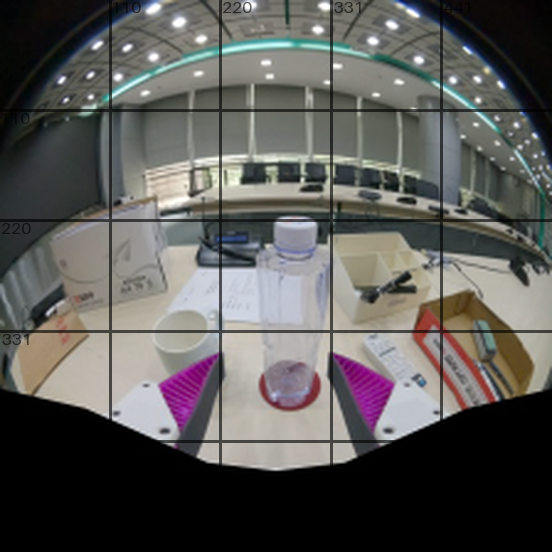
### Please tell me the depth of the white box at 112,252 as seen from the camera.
381 millimetres.

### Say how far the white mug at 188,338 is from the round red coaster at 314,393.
202 millimetres.

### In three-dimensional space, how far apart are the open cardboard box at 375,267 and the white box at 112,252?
614 millimetres.

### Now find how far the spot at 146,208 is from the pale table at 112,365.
334 millimetres.

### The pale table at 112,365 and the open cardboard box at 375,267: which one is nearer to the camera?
The pale table.

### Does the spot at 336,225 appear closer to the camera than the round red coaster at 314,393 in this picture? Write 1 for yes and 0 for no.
0

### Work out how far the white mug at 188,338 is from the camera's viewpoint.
297 millimetres.

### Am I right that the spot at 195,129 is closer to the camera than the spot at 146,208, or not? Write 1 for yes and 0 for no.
0

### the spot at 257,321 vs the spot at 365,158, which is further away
The spot at 365,158.

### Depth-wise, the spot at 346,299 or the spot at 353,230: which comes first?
The spot at 346,299.

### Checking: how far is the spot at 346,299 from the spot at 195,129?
5227 millimetres.

